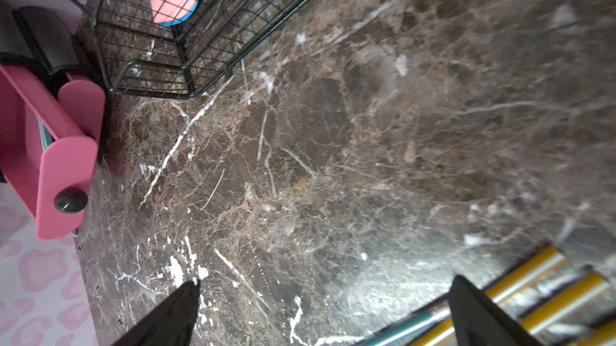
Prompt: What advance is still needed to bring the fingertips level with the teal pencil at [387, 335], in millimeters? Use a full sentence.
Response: Moving straight along its axis, the tool tip reaches the level of the teal pencil at [387, 335] after 32 millimeters.

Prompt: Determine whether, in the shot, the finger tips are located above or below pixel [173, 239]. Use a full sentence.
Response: In the shot, the finger tips are below pixel [173, 239].

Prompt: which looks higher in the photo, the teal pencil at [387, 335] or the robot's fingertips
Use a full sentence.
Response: In the photo, the robot's fingertips appear higher than the teal pencil at [387, 335].

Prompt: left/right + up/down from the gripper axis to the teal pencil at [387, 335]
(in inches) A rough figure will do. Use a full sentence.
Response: To center the teal pencil at [387, 335] on the tool axis, the gripper moves 2 inches right and 3 inches down.

